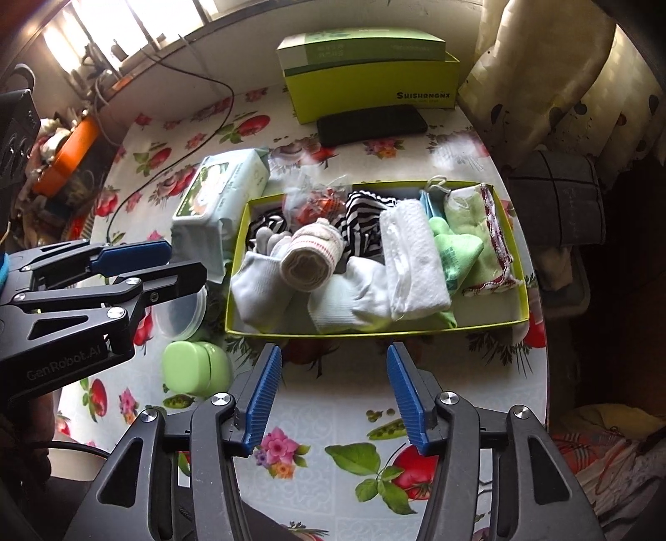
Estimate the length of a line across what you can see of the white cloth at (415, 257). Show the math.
Physical size ≈ 4.6 cm
Edge pixels: (385, 266), (438, 252)
Size in the image = sqrt((438 - 385)^2 + (266 - 252)^2) = 55 px
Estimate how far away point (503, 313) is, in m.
0.21
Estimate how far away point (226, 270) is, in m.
0.26
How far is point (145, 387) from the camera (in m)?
0.26
